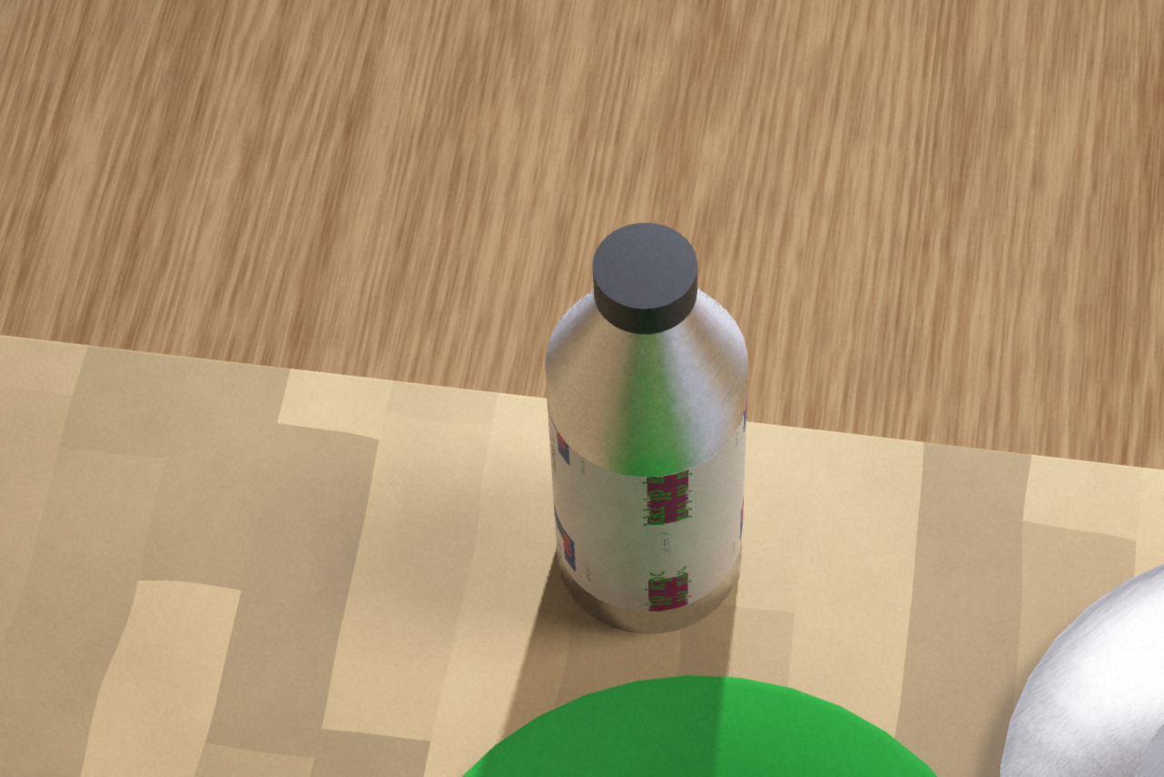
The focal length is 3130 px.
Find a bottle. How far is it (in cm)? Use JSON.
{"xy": [647, 438], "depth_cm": 91.5}
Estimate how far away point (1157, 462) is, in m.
2.036
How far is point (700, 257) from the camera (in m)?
2.134
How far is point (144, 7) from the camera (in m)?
2.266
